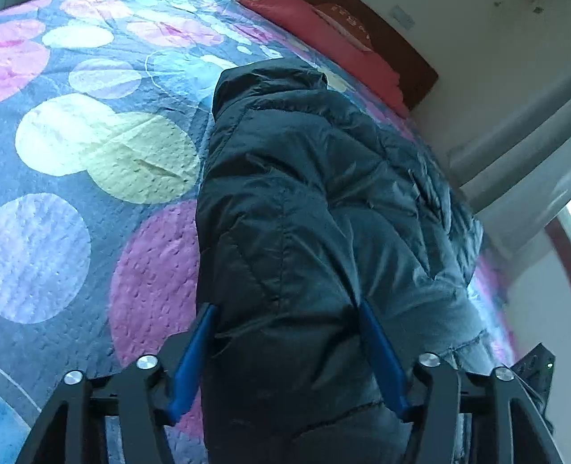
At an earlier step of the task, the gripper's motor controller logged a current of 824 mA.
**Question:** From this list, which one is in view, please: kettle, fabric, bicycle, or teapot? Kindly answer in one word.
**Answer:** Fabric

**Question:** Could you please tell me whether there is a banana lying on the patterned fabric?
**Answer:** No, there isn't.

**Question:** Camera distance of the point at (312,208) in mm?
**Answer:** 131 mm

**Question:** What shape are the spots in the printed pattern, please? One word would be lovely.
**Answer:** Round

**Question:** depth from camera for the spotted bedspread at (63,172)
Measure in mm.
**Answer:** 123 mm

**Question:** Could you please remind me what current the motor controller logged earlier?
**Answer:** The motor controller logged a current of 824 mA.

